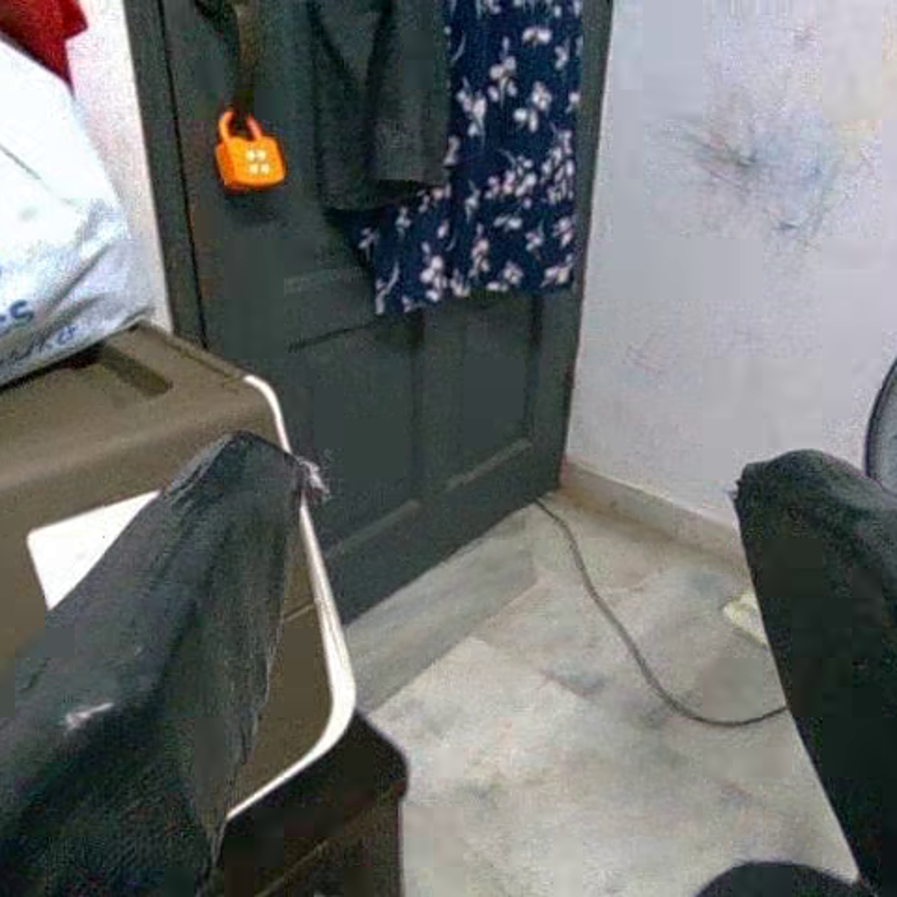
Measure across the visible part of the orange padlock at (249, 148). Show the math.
Actual span ≈ 6.6 cm
Edge pixels: (215, 155), (277, 143)
Span in the image = sqrt((277 - 215)^2 + (155 - 143)^2) = 63 px
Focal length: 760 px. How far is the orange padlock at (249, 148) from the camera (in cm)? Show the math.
Distance = focal length * actual span / span in the image = 760 * 6.6 / 63 = 79.6 cm
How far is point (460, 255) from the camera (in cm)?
105.5
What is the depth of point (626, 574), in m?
1.241
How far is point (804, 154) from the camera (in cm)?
105.7
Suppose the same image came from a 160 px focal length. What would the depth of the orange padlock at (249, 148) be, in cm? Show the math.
Distance = focal length * actual span / span in the image = 160 * 6.6 / 63 = 16.8 cm
